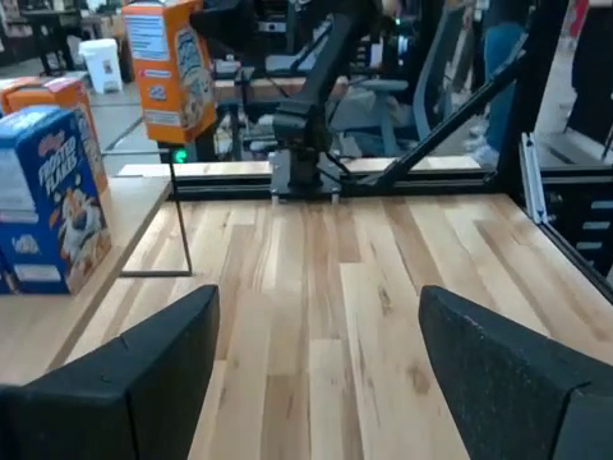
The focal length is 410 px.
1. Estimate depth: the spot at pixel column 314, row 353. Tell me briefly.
About 447 mm.
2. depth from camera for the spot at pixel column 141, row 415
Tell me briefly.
Estimated at 61 mm.
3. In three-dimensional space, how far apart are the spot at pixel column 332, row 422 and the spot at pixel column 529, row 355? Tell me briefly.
Best guess: 343 mm.
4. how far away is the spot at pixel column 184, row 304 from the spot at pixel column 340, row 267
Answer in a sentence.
That's roughly 498 mm.
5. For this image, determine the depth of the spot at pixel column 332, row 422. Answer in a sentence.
I'd say 376 mm.
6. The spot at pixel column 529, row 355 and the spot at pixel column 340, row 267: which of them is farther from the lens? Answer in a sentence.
I think the spot at pixel column 340, row 267.
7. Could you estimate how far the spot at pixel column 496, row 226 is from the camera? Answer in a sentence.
Its depth is about 668 mm.
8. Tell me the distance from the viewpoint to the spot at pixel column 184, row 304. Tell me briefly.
90 mm or so.
